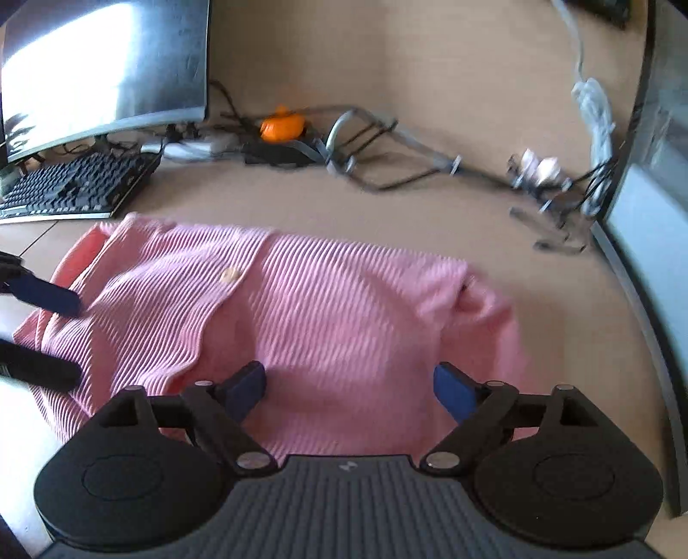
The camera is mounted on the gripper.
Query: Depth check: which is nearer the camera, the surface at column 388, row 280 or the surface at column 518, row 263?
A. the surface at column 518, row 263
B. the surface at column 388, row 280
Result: B
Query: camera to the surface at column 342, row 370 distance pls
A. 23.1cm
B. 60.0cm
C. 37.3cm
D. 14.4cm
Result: D
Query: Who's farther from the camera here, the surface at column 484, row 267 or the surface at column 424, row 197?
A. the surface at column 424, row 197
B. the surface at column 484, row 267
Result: A
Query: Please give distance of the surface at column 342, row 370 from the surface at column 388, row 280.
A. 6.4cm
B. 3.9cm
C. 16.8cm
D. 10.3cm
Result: A
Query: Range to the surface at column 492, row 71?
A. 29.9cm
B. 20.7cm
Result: A
